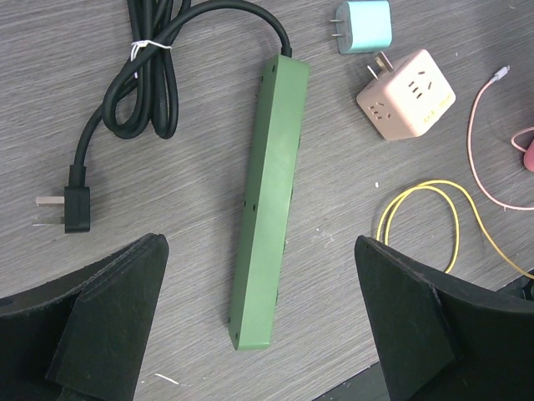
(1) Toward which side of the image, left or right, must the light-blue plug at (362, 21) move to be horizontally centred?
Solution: left
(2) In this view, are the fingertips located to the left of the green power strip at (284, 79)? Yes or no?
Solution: yes
